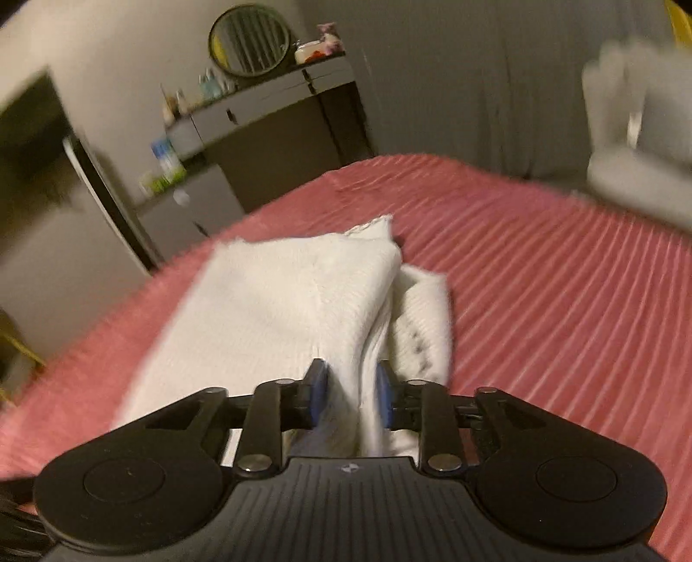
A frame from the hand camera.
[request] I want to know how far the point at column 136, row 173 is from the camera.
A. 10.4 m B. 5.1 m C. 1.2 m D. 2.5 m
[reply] C
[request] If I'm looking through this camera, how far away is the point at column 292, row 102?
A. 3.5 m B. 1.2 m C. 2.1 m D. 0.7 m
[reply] B
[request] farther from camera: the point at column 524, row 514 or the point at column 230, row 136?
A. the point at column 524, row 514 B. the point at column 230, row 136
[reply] B
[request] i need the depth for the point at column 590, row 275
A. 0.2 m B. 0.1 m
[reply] A
